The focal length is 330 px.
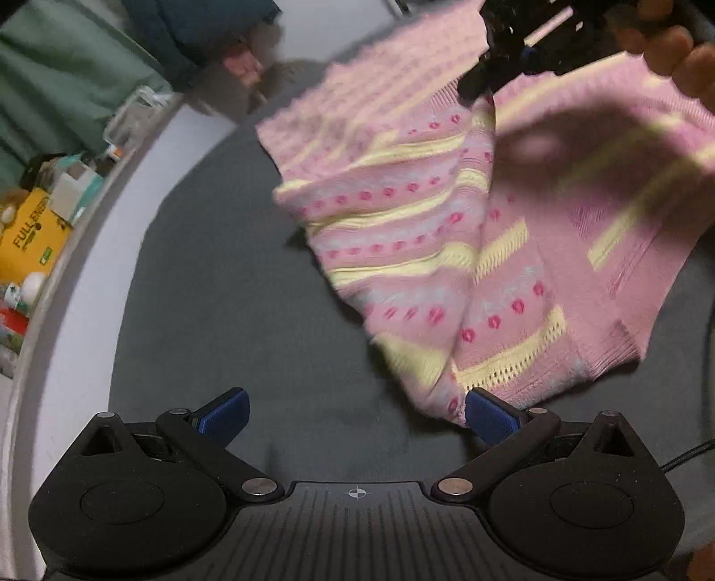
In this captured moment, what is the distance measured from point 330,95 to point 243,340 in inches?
12.59

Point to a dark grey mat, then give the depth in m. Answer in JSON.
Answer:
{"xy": [214, 322], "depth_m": 0.265}

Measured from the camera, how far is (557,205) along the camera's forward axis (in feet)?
0.467

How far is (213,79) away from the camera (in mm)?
1135

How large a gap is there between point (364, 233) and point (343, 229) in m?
0.017

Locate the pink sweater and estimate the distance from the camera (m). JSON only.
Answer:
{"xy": [447, 214], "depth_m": 0.173}

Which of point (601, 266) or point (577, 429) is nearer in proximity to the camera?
point (577, 429)

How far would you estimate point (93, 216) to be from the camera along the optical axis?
19.21 inches

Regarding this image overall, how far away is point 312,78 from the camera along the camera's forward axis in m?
0.469

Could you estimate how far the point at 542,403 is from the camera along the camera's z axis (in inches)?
5.08

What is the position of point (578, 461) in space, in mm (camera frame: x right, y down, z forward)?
(52, 35, 54)

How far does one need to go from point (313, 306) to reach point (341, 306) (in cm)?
2.0

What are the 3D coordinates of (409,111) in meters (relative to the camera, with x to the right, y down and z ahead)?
(0.052, -0.169, 0.246)

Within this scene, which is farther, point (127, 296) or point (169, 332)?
point (127, 296)

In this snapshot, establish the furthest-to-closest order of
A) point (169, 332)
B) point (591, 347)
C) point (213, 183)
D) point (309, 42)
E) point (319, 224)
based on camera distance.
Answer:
point (309, 42) > point (213, 183) > point (169, 332) > point (319, 224) > point (591, 347)

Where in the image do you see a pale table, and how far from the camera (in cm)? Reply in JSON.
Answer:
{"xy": [80, 330], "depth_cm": 39.1}

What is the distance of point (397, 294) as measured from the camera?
173 mm

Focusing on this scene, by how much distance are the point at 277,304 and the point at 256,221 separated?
0.118 metres

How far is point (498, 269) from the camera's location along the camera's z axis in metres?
0.151

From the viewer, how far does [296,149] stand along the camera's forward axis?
0.328 m
